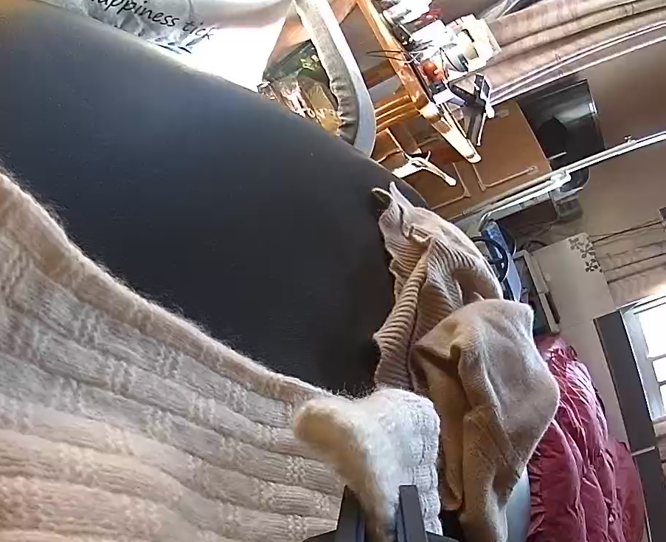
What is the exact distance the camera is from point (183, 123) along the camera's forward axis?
0.907ft

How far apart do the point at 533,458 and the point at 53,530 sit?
1049mm

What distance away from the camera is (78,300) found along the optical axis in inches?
6.17

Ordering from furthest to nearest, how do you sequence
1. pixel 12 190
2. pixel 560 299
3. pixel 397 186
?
pixel 560 299, pixel 397 186, pixel 12 190

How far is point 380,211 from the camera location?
495 millimetres

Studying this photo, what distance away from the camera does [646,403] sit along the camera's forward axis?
2360 mm

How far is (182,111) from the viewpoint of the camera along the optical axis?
0.281m

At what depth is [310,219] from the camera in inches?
14.27

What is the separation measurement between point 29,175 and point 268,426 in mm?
168

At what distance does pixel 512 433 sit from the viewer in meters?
0.355

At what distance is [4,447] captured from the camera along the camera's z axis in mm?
98

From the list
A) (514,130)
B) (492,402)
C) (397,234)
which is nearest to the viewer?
(492,402)

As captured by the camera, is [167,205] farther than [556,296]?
No

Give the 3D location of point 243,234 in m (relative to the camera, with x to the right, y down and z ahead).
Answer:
(-0.056, -0.024, 0.282)

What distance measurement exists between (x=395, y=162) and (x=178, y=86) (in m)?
1.067

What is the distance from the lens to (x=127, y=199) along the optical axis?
0.702 ft

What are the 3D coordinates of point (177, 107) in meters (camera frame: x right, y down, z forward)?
(-0.103, -0.113, 0.278)

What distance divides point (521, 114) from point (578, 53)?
745 millimetres

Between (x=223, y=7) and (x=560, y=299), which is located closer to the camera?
(x=223, y=7)

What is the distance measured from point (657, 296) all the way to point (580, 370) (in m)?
1.063

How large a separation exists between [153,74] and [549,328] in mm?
2751

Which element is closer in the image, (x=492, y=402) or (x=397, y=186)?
(x=492, y=402)

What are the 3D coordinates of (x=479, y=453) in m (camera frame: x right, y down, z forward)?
(0.121, 0.147, 0.339)
